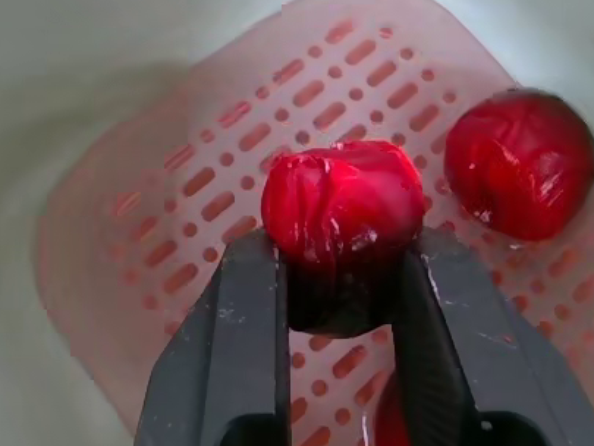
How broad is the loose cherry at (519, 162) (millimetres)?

31 millimetres.

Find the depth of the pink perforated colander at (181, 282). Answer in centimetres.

13.0 centimetres.

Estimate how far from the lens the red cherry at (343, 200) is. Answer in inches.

3.0 inches.

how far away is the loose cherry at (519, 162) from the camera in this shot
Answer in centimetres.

11.7 centimetres.

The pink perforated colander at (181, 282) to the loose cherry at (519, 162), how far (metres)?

0.077 metres.

